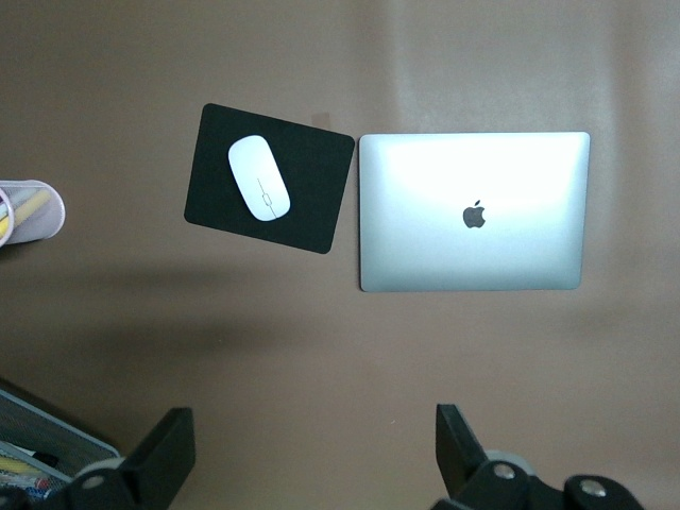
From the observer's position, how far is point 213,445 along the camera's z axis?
0.618 meters

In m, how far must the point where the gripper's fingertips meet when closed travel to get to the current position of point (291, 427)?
0.489

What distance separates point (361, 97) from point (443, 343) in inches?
14.02

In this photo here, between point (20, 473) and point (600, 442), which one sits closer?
point (20, 473)

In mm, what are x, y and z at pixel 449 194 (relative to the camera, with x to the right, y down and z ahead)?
(143, -86, 550)

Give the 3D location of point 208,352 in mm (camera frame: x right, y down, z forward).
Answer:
(-195, 134, 595)

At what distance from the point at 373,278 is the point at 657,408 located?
1.506 feet

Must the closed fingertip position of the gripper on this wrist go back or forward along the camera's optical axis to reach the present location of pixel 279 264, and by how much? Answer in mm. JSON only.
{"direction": "forward", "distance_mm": 409}

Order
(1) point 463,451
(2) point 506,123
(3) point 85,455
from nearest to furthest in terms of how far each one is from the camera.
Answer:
(1) point 463,451 < (2) point 506,123 < (3) point 85,455

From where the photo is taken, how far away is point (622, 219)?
1.819 feet

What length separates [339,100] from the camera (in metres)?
0.538

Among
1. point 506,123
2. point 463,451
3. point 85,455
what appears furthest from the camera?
point 85,455

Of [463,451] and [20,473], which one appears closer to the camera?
[463,451]

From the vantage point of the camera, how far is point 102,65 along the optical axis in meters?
0.536

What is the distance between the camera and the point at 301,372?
1.960 ft

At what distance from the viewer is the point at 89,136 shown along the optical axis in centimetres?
55.0

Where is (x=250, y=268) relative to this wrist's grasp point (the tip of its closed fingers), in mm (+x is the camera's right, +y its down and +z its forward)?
(-119, -50, 410)

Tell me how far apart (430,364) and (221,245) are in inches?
13.43

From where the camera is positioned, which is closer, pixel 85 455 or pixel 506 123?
pixel 506 123

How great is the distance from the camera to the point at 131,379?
60.4cm

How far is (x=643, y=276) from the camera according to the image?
56.6 cm

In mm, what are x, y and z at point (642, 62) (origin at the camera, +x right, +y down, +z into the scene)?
(383, -253, 523)

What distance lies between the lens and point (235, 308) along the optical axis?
0.584 m

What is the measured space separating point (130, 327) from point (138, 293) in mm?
53

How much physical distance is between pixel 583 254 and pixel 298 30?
0.485 m

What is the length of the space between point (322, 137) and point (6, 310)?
0.518 metres

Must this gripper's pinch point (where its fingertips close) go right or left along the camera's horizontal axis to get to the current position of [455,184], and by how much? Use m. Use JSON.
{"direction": "right", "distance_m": 0.159}
